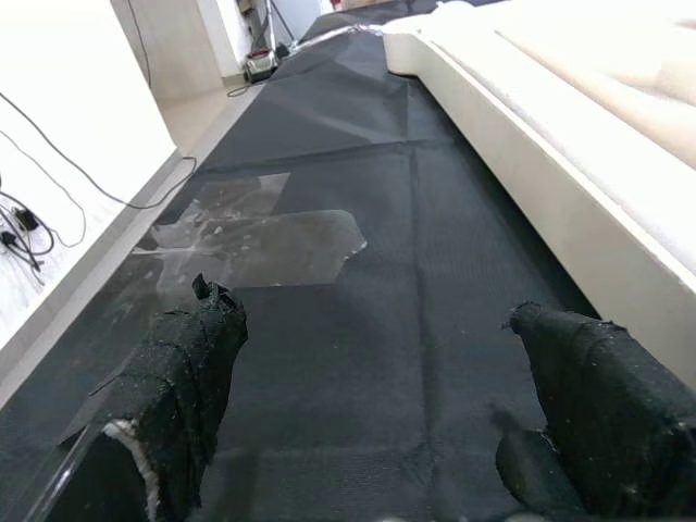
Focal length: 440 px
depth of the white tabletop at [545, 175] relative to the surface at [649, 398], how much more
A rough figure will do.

About 0.12 metres.

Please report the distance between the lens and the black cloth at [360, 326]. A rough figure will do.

About 0.17 metres.

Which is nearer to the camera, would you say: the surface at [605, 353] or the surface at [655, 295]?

The surface at [605, 353].

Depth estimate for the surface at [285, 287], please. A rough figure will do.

About 0.20 metres.

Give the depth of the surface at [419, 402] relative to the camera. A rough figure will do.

About 0.14 metres.

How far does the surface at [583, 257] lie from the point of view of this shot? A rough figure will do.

About 0.15 metres.

